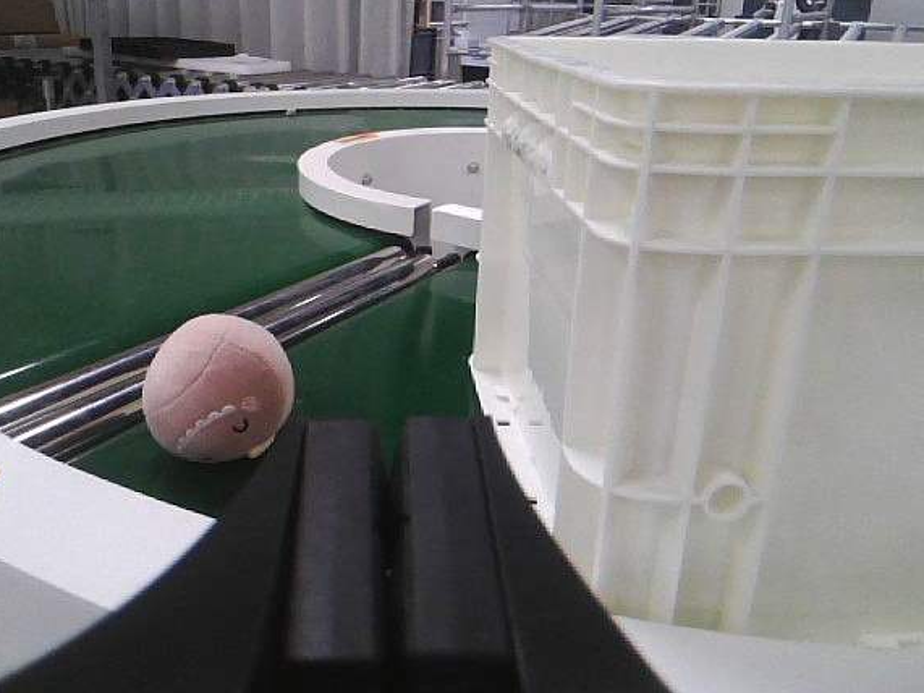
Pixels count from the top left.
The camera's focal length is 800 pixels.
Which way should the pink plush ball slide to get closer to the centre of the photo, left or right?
right
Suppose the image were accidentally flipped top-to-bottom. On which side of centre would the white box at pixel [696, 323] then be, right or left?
right
